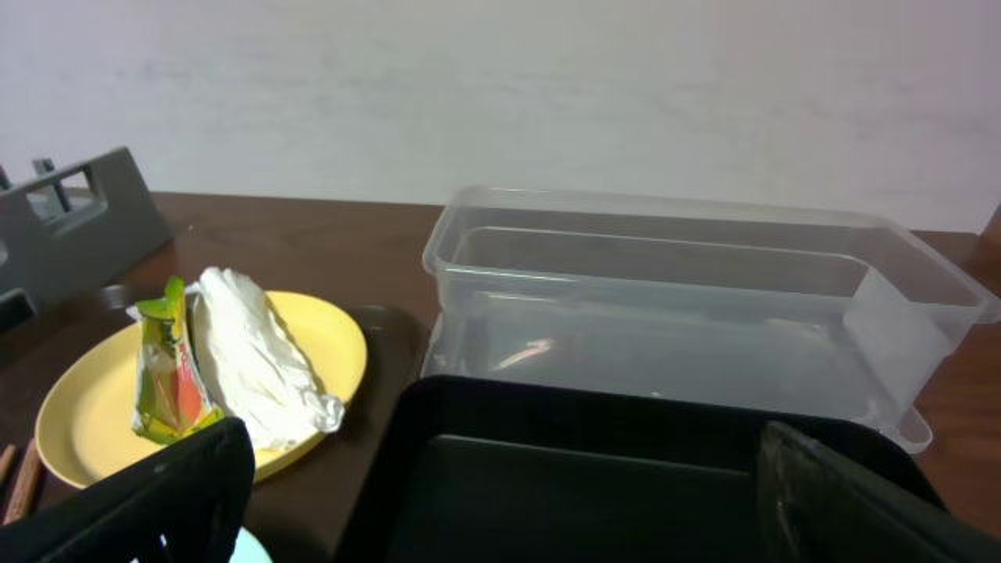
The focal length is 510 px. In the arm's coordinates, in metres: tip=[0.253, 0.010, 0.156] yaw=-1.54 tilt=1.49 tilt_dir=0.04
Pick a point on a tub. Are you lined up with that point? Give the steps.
Tub: at (673, 297)
Going straight down, the gripper lands: below the picture
Error right in the picture ≈ 0.094 m
Error up in the picture ≈ 0.173 m
Picture right, in the arm's axes = (cos(yaw), sin(yaw)) = (cos(-1.54), sin(-1.54)) = (0.031, -1.000)
Picture up, in the arm's axes = (-sin(yaw), cos(yaw)) = (1.000, 0.031)
Move = error right × picture right + error up × picture up = 0.094 × (0.031, -1.000) + 0.173 × (1.000, 0.031) = (0.176, -0.089) m
New position = tip + move = (0.253, 0.010) + (0.176, -0.089) = (0.429, -0.079) m
Distance to move = √(0.176² + (-0.089)²) = 0.197 m
Lined up (within 0.02 m)? 0.197 ≥ 0.02, so no
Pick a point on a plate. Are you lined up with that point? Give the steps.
Plate: at (94, 423)
Going straight down, the gripper lands: below the picture
Error right in the picture ≈ -0.245 m
Error up in the picture ≈ 0.155 m
Picture right, in the arm's axes = (cos(yaw), sin(yaw)) = (cos(-1.54), sin(-1.54)) = (0.031, -1.000)
Picture up, in the arm's axes = (-sin(yaw), cos(yaw)) = (1.000, 0.031)
Move = error right × picture right + error up × picture up = -0.245 × (0.031, -1.000) + 0.155 × (1.000, 0.031) = (0.147, 0.250) m
New position = tip + move = (0.253, 0.010) + (0.147, 0.250) = (0.400, 0.260) m
Distance to move = √(0.147² + 0.250²) = 0.290 m
Lined up (within 0.02 m)? 0.290 ≥ 0.02, so no
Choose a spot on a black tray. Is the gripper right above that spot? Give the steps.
Black tray: at (595, 471)
Going straight down, the gripper lands: below the picture
Error right in the picture ≈ 0.054 m
Error up in the picture ≈ 0.135 m
Picture right, in the arm's axes = (cos(yaw), sin(yaw)) = (cos(-1.54), sin(-1.54)) = (0.031, -1.000)
Picture up, in the arm's axes = (-sin(yaw), cos(yaw)) = (1.000, 0.031)
Move = error right × picture right + error up × picture up = 0.054 × (0.031, -1.000) + 0.135 × (1.000, 0.031) = (0.137, -0.050) m
New position = tip + move = (0.253, 0.010) + (0.137, -0.050) = (0.390, -0.040) m
Distance to move = √(0.137² + (-0.050)²) = 0.146 m
Lined up (within 0.02 m)? 0.146 ≥ 0.02, so no
